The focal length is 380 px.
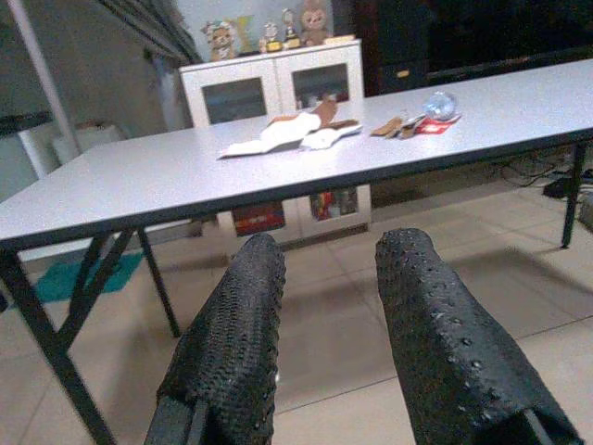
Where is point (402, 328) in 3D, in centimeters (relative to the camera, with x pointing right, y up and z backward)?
(2.0, -2.1, -7.3)

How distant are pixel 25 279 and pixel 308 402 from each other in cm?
71.1

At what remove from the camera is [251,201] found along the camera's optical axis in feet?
1.773

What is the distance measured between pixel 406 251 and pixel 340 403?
0.988 meters

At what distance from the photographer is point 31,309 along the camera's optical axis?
60.5cm

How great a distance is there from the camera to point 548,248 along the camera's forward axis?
4.702ft

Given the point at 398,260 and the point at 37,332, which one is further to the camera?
the point at 37,332

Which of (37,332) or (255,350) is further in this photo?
(37,332)

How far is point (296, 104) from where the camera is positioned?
59.58 inches

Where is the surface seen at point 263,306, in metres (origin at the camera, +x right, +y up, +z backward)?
(-0.007, -0.016, -0.069)

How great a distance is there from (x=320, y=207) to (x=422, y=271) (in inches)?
62.51

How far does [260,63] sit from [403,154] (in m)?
1.000

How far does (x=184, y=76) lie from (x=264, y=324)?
1454mm

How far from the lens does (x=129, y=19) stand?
4.828 ft

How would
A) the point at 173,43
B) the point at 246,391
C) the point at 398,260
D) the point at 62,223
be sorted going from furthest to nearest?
the point at 173,43 > the point at 62,223 > the point at 398,260 > the point at 246,391

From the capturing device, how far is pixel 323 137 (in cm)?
69.5

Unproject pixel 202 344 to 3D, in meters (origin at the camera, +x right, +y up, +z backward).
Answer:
(-0.016, -0.020, -0.060)

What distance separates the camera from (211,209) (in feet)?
1.755

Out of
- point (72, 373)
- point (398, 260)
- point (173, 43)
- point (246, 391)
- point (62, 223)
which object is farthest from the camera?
point (173, 43)

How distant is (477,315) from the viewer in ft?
0.204

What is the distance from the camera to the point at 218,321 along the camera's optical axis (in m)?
0.065

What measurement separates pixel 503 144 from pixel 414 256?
572 millimetres

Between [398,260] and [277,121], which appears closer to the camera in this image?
[398,260]
